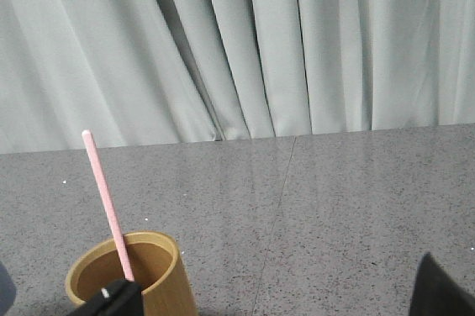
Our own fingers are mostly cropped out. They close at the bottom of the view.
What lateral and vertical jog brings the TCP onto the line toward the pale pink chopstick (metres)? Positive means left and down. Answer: [0.121, -0.010]
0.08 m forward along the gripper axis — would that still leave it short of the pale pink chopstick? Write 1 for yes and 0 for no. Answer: 1
